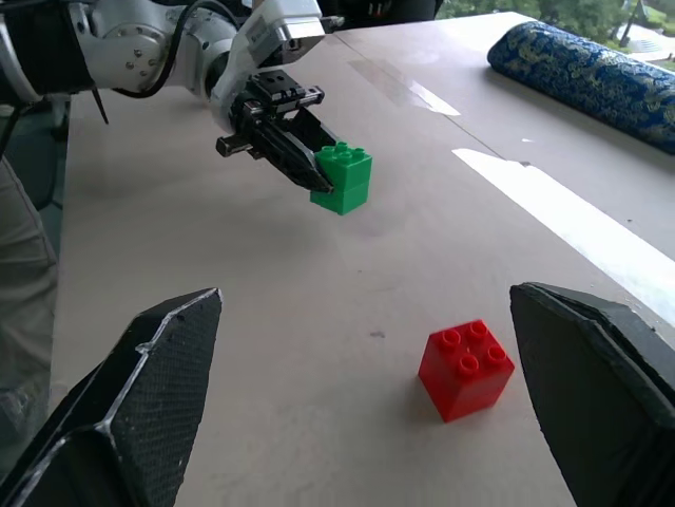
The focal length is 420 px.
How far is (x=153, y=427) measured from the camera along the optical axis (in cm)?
6.6

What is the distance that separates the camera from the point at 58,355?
23.4cm

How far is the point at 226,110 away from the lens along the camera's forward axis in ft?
0.99

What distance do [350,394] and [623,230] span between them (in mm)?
243

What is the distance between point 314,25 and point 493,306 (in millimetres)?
214

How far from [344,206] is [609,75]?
0.33m

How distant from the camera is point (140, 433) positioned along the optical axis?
2.46 inches

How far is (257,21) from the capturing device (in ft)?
0.87

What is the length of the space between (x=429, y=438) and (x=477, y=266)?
12.6 cm

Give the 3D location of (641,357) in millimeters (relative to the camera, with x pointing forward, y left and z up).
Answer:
(63, -47, -16)

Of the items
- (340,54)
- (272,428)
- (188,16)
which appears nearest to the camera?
(272,428)

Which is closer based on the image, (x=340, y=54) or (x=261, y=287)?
(x=261, y=287)

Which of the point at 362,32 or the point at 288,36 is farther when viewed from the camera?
the point at 362,32

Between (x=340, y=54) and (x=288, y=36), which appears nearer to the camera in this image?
(x=288, y=36)

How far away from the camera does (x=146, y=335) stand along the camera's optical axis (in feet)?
0.23

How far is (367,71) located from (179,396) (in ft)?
1.74

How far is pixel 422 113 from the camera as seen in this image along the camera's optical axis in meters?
0.45

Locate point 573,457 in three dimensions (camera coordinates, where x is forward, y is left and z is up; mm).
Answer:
(73, -42, -36)

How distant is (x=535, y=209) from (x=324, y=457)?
0.25 metres

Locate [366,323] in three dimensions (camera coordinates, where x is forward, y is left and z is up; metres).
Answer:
(0.248, -0.020, -0.042)

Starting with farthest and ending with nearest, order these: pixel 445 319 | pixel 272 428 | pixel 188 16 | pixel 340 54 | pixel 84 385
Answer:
pixel 340 54, pixel 188 16, pixel 445 319, pixel 272 428, pixel 84 385

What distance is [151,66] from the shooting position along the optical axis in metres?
0.31

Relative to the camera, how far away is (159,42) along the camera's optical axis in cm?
30.3
